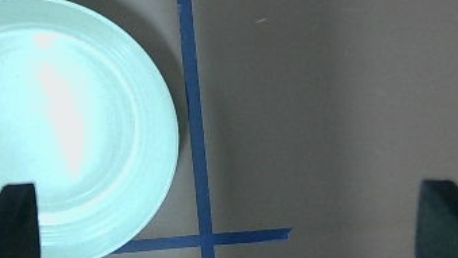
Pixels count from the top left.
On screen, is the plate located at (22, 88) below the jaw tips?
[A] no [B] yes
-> [A] no
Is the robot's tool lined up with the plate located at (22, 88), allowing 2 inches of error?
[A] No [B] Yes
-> [A] No
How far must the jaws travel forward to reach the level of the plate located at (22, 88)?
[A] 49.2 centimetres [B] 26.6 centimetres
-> [B] 26.6 centimetres
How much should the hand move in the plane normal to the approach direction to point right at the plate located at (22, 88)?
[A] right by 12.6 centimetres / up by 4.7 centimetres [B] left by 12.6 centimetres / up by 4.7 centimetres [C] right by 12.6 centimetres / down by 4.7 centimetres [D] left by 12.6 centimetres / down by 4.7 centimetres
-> [D] left by 12.6 centimetres / down by 4.7 centimetres
